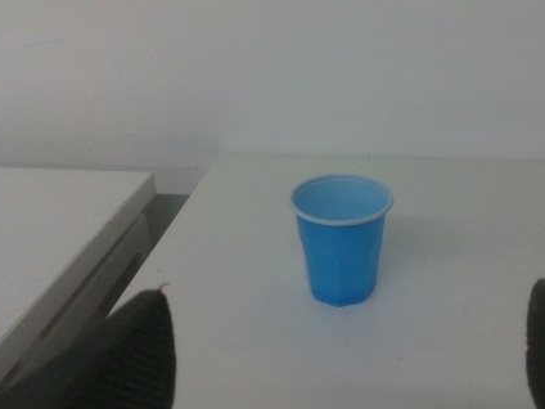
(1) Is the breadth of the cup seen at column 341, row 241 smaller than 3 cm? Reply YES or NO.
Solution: NO
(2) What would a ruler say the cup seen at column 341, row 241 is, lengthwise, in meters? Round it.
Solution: roughly 0.09 m
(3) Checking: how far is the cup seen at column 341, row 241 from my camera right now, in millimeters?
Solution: roughly 372 mm
